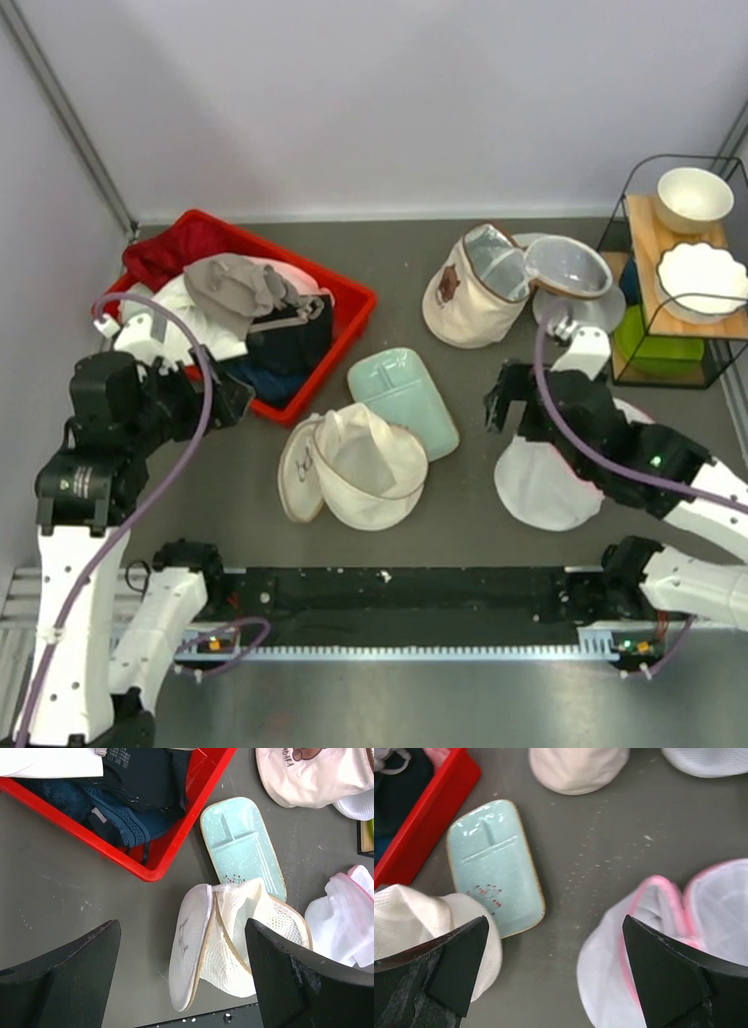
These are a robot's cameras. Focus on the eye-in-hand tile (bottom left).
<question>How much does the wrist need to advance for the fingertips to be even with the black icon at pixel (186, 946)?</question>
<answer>5.4 centimetres</answer>
